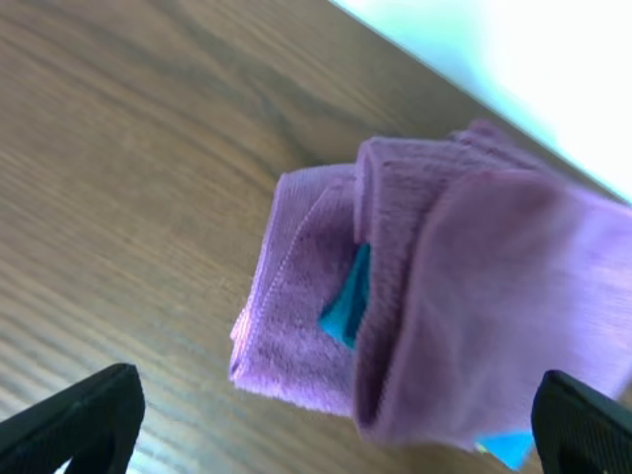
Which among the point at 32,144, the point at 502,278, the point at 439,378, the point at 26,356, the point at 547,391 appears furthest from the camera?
the point at 32,144

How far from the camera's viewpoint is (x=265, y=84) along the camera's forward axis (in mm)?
298

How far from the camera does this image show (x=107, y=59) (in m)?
0.282

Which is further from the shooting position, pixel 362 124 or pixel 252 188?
pixel 362 124

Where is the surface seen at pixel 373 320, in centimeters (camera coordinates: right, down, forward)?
(2.1, 3.1, 15.5)

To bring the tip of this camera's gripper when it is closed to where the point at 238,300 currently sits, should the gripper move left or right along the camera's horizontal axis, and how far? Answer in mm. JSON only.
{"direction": "left", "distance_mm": 51}

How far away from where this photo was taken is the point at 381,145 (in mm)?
181

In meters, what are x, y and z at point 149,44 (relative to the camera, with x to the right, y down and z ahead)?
(-0.111, -0.129, 0.289)

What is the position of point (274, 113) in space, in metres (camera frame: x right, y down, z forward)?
(-0.028, -0.084, 0.295)

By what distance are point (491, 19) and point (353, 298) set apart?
0.258 meters

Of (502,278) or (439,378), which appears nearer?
(439,378)

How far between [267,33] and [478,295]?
0.784 ft

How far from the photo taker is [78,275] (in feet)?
0.834

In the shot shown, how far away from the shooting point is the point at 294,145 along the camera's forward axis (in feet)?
0.961

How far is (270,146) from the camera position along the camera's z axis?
289 millimetres

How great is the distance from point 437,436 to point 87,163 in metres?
0.247

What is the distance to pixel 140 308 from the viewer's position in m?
0.257

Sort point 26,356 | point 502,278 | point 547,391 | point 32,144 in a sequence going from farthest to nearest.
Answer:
point 32,144, point 26,356, point 502,278, point 547,391

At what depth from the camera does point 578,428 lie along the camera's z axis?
76mm

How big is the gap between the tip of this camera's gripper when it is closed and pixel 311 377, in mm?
130

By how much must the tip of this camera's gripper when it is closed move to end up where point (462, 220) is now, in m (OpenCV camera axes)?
(0.054, -0.040, 0.069)

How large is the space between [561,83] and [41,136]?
0.371 m

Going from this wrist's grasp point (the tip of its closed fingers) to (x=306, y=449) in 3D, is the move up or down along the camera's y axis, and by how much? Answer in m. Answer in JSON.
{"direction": "down", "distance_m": 0.094}

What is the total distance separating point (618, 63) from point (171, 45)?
326 millimetres

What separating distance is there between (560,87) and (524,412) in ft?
0.878

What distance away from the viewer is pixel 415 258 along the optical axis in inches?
6.22
